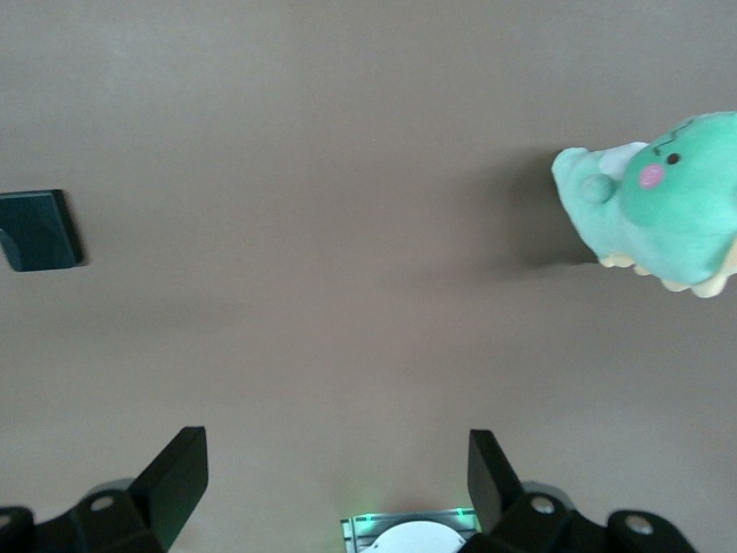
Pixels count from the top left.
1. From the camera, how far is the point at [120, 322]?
52.2 cm
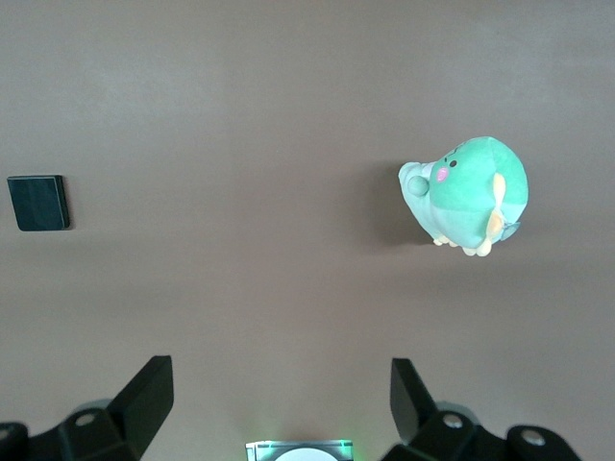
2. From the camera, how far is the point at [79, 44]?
51.9 cm
